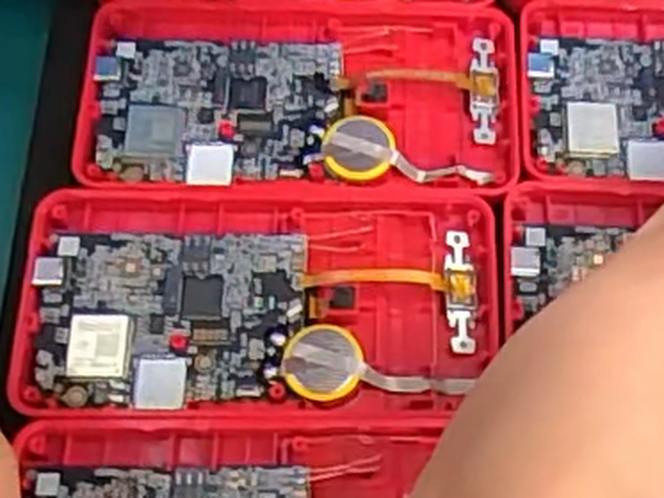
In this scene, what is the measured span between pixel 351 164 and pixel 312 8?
55 mm

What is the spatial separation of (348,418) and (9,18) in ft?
0.564

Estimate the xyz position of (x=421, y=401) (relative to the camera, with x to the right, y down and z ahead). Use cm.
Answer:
(2.2, 3.8, 24.9)

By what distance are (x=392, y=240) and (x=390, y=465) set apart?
0.062m

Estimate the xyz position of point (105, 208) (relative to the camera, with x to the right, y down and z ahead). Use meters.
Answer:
(-0.060, -0.011, 0.274)

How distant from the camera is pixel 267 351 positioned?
0.255 m

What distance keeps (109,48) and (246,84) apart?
4.2 cm

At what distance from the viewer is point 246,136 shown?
28.3cm

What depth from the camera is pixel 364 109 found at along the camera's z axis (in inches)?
11.19

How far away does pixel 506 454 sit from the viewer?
0.150 meters

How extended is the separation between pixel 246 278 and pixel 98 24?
9.2 centimetres

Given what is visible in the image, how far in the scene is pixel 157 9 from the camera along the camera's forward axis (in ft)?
0.993

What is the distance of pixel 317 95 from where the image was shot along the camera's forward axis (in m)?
0.288

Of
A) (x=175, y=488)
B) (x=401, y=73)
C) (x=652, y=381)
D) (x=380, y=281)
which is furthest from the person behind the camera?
(x=401, y=73)

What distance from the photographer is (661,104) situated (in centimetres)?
28.1

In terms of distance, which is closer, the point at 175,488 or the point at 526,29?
the point at 175,488

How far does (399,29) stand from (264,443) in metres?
0.129

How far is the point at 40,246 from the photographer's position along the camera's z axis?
26.9 cm

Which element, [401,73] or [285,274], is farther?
[401,73]

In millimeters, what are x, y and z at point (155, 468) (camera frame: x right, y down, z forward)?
(-42, 53, 243)

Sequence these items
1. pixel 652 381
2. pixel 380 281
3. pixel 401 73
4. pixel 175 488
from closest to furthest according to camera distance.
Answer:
pixel 652 381 < pixel 175 488 < pixel 380 281 < pixel 401 73

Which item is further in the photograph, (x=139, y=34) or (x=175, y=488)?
(x=139, y=34)

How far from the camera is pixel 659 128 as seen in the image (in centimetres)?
27.9
